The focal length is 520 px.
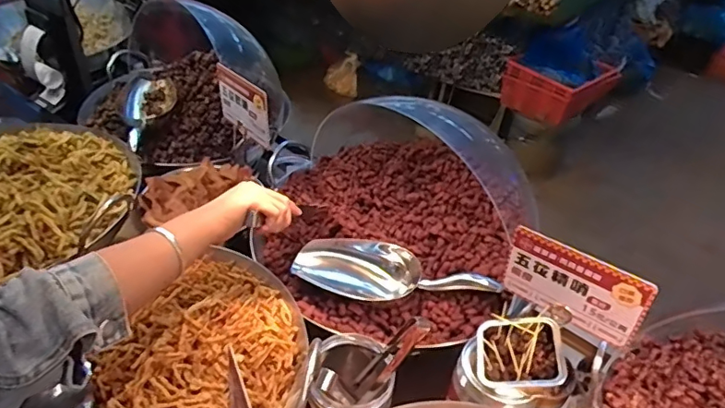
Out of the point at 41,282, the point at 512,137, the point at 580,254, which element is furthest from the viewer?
the point at 512,137

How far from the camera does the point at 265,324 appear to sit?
583 mm

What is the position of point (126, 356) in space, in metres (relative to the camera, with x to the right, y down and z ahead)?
(-0.229, 0.149, 0.507)

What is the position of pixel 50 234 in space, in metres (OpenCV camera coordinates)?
(-0.377, 0.037, 0.628)

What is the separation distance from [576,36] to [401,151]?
179.5 cm

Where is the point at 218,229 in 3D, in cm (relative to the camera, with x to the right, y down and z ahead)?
(-14.8, 2.6, 53.5)

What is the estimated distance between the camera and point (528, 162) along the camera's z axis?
2.434m

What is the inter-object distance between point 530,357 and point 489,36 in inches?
80.12

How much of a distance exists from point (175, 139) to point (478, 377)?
0.627 m

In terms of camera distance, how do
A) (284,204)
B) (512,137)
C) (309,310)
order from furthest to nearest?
1. (512,137)
2. (309,310)
3. (284,204)

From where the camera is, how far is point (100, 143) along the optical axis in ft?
2.553

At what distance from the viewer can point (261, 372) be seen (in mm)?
546

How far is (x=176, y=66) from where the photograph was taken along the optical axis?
3.158 ft

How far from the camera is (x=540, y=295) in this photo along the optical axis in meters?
0.582

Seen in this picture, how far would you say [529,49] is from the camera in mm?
2325

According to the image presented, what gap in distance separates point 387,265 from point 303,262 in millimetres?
117

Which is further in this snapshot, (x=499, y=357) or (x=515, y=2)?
(x=515, y=2)

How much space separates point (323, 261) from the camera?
27.97 inches

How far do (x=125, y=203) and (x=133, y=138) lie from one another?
145 mm

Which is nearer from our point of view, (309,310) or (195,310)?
(195,310)

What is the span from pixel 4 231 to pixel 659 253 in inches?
107.42

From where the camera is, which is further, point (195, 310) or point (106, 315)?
point (195, 310)

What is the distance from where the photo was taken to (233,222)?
1.776 feet
